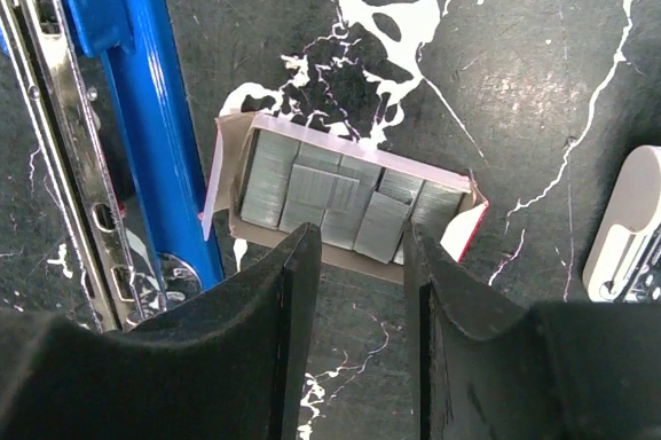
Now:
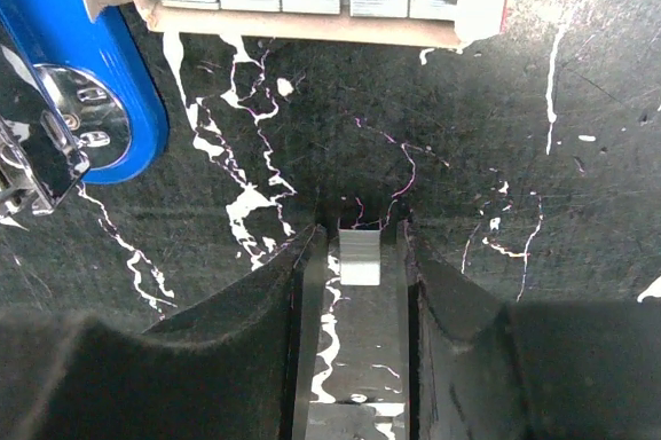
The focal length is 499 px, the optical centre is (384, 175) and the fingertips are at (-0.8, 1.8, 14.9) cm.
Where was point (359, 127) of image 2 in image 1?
[354, 308]
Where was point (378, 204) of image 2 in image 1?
[359, 356]
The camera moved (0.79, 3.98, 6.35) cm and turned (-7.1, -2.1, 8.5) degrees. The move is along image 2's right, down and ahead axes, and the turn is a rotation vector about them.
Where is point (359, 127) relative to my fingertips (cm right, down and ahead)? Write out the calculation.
Match in image 1: (354, 308)
Lens distortion: small
Corrected for the turn = (354, 308) rotated by (7.1, 2.1, -8.5) degrees = (388, 245)
Disparity in y = 245 - 127 = 118 px
Pixels from centre = 245 - 175 = 70 px
Depth = (focal length × move down - pixels from centre × move ahead) / disparity = (499 × 3.98 - 70 × 6.35) / 118 = (1986.02 - 444.5) / 118 = 1541.52 / 118 = 13.1 cm
Right of the camera = (x - centre x) × depth / focal length = (359 - 384) × 13.1 / 499 = -0.7 cm
Down from the camera = (y - centre y) × depth / focal length = (127 - 175) × 13.1 / 499 = -1.3 cm
Offset = (right, down, depth) - fingertips = (-0.7, -1.3, 13.1) - (-0.8, 1.8, 14.9) = (0.1, -3.1, -1.8) cm
Is that point where the fingertips would close? no
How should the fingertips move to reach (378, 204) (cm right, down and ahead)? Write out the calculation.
Match in image 1: (359, 356)
Lens distortion: small
Corrected for the turn = (359, 356) rotated by (7.1, 2.1, -8.5) degrees = (399, 289)
Disparity in y = 289 - 204 = 85 px
Pixels from centre = 289 - 175 = 114 px
Depth = (focal length × move down - pixels from centre × move ahead) / disparity = (499 × 3.98 - 114 × 6.35) / 85 = (1986.02 - 723.9) / 85 = 1262.12 / 85 = 14.8 cm
Right of the camera = (x - centre x) × depth / focal length = (378 - 384) × 14.8 / 499 = -0.2 cm
Down from the camera = (y - centre y) × depth / focal length = (204 - 175) × 14.8 / 499 = 0.9 cm
Offset = (right, down, depth) - fingertips = (-0.2, 0.9, 14.8) - (-0.8, 1.8, 14.9) = (0.6, -0.9, -0.1) cm
Is that point where the fingertips would close? maybe
